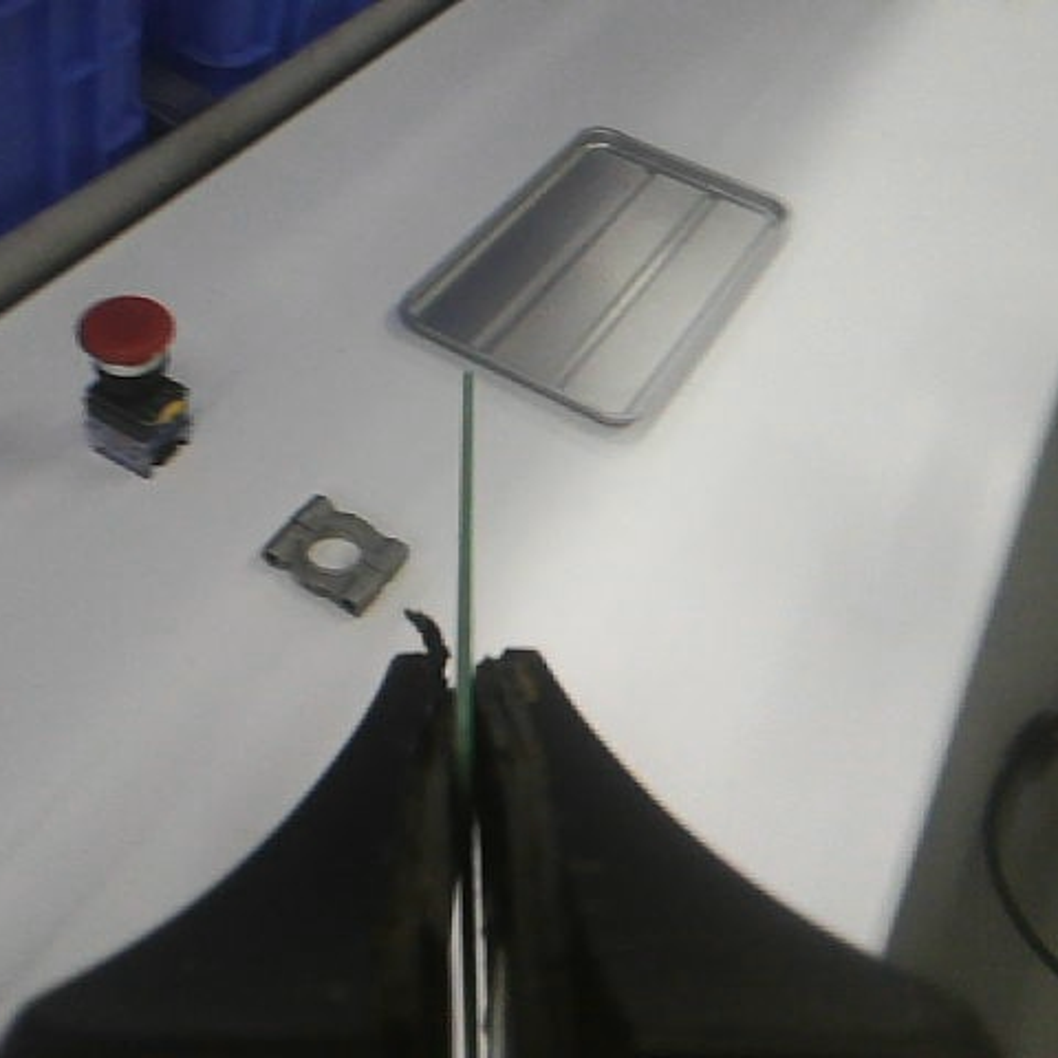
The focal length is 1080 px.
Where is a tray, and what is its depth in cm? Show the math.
Position in the image: (598, 285)
Edges: (493, 216), (719, 325)
Size in the image = √((719 - 493)² + (325 - 216)²) = 251 px
Physical size ≈ 14.7 cm
Distance = focal length · physical size / size in the image = 1080 · 14.7 / 251 = 63.3 cm
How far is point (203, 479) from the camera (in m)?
0.496
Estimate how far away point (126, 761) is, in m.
0.406
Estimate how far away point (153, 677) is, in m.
0.429
